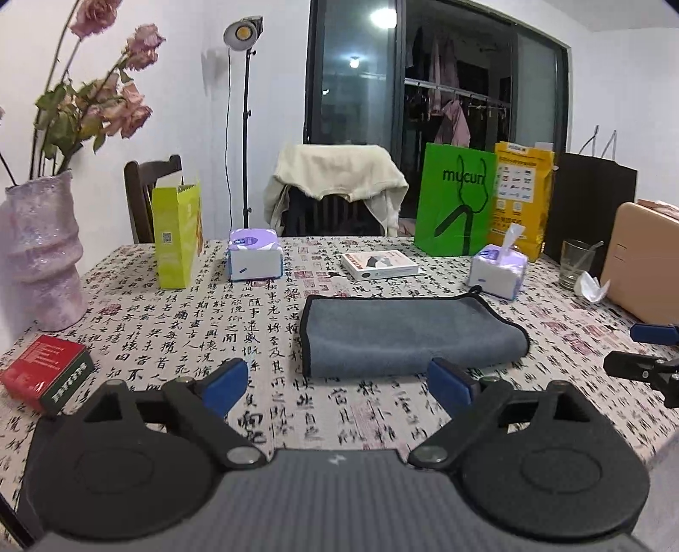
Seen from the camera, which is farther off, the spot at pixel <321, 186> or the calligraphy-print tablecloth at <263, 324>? the spot at pixel <321, 186>
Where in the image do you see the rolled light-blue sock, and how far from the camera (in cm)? can't see any rolled light-blue sock
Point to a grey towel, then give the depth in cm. <404, 334>, 39 centimetres
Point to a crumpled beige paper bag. no crumpled beige paper bag in view
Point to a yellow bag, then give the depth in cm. <522, 195>, 70 centimetres
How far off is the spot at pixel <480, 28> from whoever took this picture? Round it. approximately 222 centimetres
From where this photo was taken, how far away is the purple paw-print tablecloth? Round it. can't see any purple paw-print tablecloth
